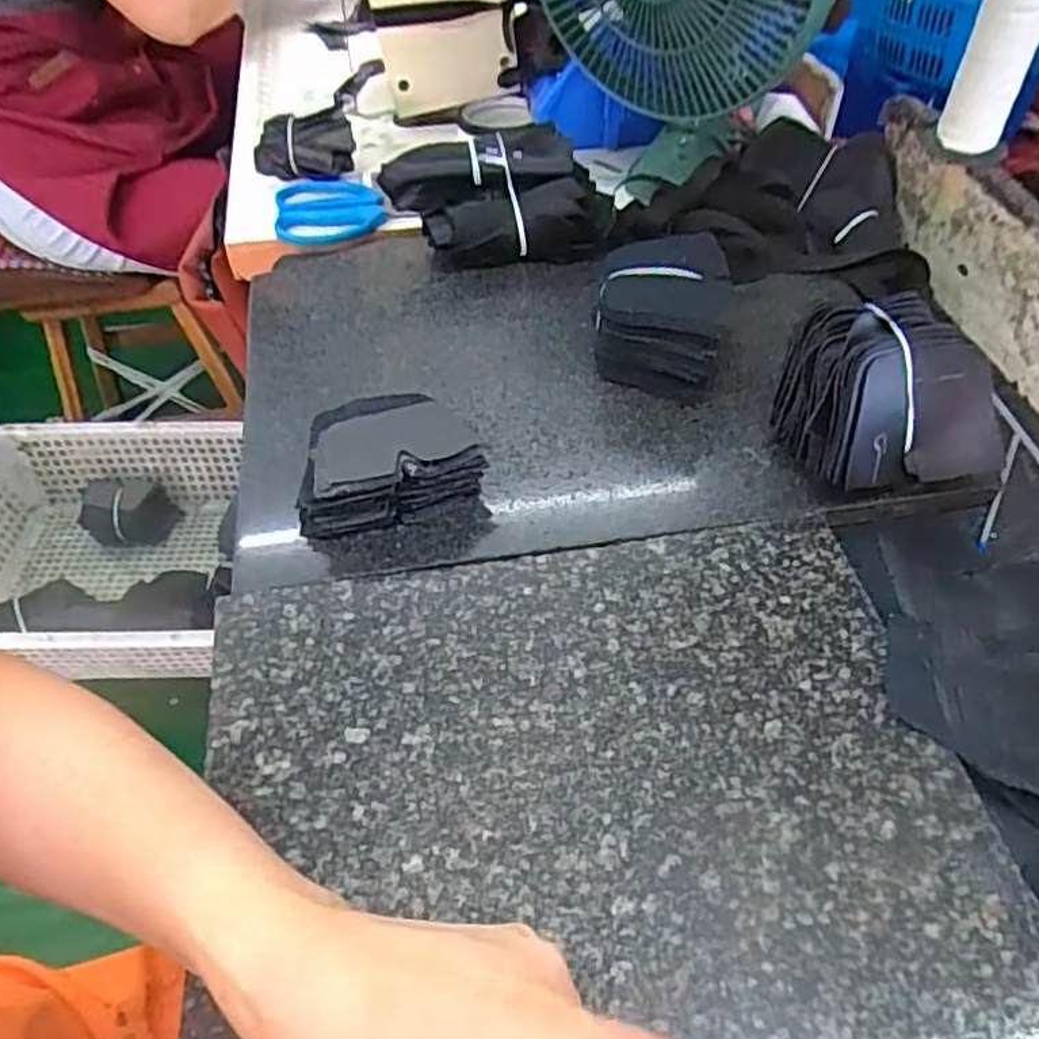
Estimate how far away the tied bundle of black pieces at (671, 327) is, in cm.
54.1
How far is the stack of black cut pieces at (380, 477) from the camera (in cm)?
46.5
